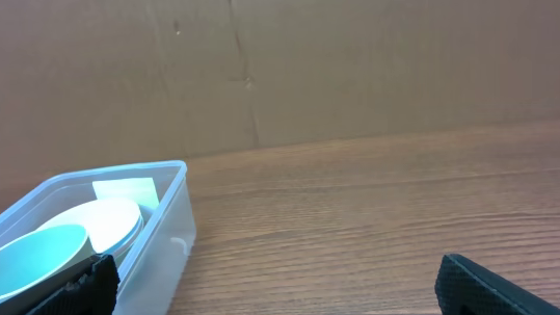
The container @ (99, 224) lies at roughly 37.2 centimetres from the camera.
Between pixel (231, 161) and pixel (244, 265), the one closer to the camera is pixel (244, 265).
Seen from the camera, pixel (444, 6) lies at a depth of 52.1 centimetres.
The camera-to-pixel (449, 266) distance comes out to 9.1 centimetres.
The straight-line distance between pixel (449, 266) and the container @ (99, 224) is 37.7 centimetres.
